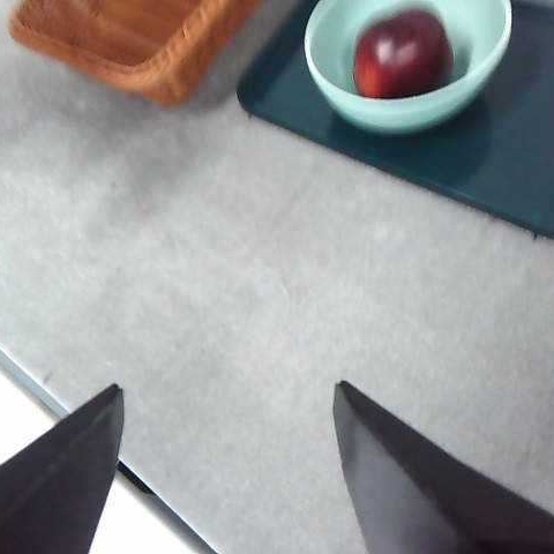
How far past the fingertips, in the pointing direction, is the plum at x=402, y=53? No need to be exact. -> Looks like 24cm.
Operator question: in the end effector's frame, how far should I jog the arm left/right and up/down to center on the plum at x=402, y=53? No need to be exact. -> It's 11cm right and 8cm up in the gripper's frame.
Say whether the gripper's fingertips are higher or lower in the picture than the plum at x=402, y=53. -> The gripper's fingertips are lower in the picture.
